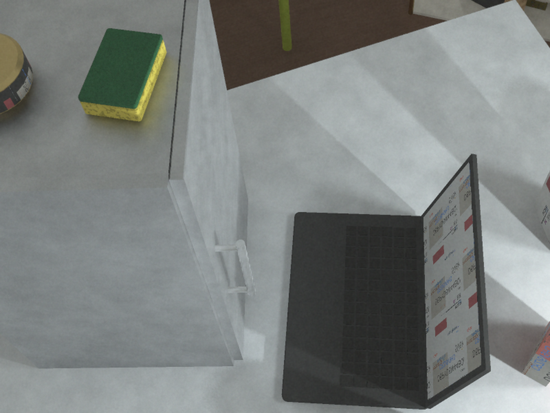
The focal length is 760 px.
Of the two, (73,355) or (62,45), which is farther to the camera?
(73,355)

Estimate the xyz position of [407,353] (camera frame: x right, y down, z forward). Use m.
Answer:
(0.195, 0.216, 1.111)

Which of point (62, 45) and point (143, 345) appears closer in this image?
point (62, 45)

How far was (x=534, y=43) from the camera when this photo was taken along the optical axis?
139.8 centimetres

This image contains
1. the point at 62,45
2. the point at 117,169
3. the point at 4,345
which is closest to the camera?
the point at 117,169

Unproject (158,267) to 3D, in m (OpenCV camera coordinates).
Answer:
(-0.128, 0.067, 0.831)

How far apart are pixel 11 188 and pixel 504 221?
80.9cm

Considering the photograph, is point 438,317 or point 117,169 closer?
point 117,169

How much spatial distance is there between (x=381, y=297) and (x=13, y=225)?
599 millimetres

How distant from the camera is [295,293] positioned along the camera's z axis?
46.07 inches

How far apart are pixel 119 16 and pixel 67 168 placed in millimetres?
189

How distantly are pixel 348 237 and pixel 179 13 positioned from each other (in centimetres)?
53.7

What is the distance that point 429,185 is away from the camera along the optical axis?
126.3cm

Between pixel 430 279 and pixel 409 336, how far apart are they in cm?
9.0

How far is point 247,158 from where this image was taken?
51.75 inches

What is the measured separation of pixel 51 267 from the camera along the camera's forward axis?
834mm

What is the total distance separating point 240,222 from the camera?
3.744 ft

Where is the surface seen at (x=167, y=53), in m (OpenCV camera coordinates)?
(-0.109, -0.154, 0.763)

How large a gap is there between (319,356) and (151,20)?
1.854 feet

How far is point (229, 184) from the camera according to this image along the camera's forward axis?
101.9 cm

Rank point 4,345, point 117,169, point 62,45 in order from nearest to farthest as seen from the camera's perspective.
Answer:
1. point 117,169
2. point 62,45
3. point 4,345

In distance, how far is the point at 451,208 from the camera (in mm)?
1099

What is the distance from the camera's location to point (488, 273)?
3.864 feet
